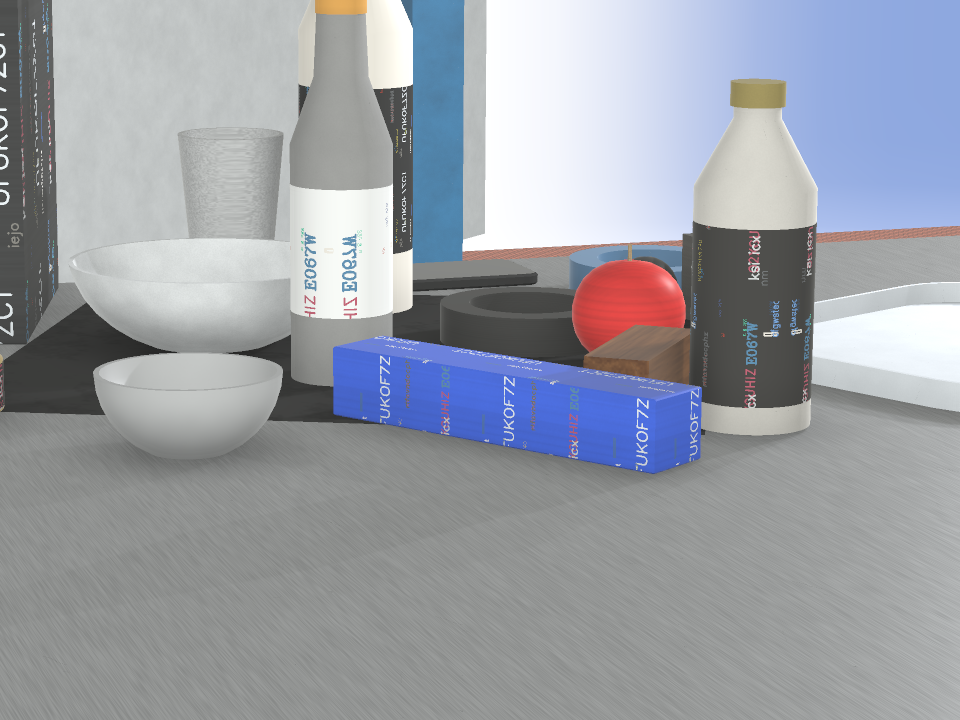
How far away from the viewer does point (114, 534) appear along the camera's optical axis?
1263 mm

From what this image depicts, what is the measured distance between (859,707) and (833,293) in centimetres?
90.0

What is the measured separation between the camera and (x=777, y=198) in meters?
1.44

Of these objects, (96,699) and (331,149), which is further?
(331,149)

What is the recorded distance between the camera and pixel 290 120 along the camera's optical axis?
605.2 cm

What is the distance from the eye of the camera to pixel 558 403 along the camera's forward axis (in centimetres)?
140.6

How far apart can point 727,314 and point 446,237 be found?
2.39 metres

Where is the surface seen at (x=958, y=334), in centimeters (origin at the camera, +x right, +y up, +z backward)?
(30.6, 1.6, -173.2)

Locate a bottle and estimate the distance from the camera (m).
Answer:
(339, 201), 1.556 m

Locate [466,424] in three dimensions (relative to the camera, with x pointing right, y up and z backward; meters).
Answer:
(-0.007, -0.034, -1.446)

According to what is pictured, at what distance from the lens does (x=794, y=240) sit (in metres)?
1.45

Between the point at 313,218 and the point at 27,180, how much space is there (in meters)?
0.24

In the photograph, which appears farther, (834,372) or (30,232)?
(30,232)

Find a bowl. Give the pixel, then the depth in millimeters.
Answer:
(190,305), 1619 millimeters

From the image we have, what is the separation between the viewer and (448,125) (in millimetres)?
3799

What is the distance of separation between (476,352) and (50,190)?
1.575 feet

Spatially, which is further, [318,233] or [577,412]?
[318,233]

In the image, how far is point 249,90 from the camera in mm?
5893

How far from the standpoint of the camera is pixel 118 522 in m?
1.28
